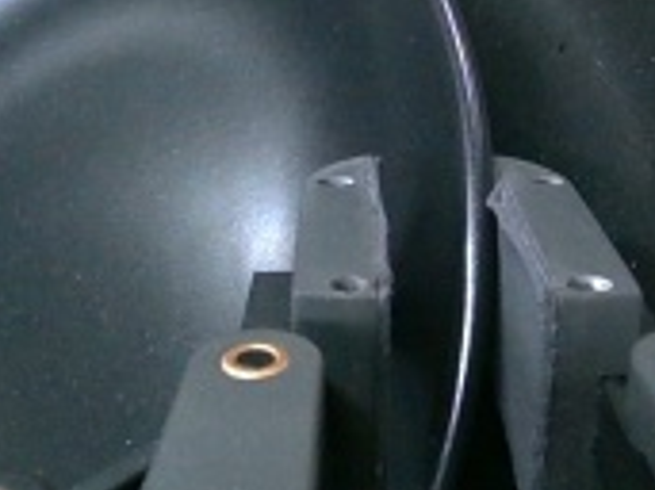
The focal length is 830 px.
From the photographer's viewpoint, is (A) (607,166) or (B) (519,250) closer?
(B) (519,250)

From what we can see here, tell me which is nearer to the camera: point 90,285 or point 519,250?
point 519,250

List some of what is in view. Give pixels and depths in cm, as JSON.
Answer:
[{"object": "top plate", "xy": [90, 158], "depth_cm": 20.1}]

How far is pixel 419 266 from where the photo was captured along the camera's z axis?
0.11 metres

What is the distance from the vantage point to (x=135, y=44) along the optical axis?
203 millimetres

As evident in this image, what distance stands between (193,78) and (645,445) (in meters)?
0.14

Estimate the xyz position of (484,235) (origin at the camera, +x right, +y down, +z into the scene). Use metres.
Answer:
(0.018, -0.001, 0.096)

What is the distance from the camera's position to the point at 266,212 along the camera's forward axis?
0.539ft

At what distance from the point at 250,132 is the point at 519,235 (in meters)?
0.10

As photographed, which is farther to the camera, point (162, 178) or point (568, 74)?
point (162, 178)

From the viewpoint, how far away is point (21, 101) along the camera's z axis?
221 millimetres

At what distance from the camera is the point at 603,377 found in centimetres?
7.7

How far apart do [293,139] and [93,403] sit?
0.07m

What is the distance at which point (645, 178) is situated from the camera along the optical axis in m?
0.11

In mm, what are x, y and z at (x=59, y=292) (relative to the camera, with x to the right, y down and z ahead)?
(-61, 11, 193)

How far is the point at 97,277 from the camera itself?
187mm

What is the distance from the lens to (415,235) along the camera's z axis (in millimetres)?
113
